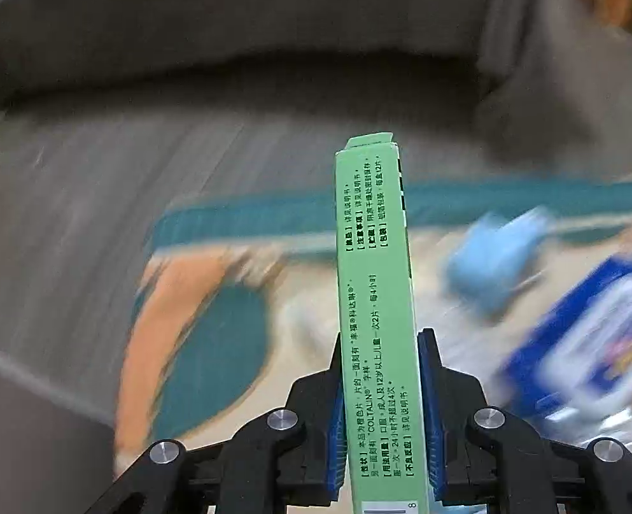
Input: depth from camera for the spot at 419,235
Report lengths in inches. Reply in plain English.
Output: Roughly 11.4 in.
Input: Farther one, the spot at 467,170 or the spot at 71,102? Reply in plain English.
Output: My answer is the spot at 71,102.
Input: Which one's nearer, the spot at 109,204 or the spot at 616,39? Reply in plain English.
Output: It's the spot at 109,204.
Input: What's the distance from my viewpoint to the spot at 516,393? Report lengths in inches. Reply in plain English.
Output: About 7.7 in from the camera.
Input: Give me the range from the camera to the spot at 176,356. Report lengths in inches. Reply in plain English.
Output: About 10.5 in.
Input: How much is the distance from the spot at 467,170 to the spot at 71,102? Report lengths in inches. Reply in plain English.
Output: ~46.7 in
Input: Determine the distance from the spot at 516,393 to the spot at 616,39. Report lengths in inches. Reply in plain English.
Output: About 59.0 in apart.
